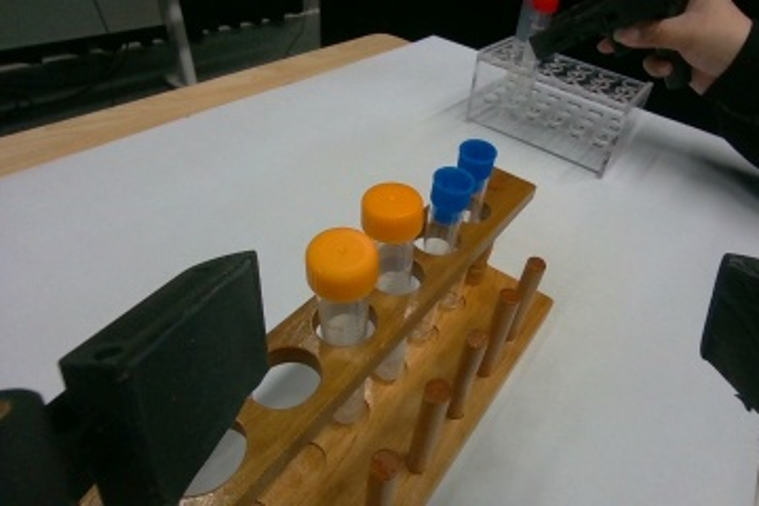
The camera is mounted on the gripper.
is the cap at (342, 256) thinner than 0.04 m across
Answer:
Yes
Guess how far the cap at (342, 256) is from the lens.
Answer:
Approx. 13.2 cm
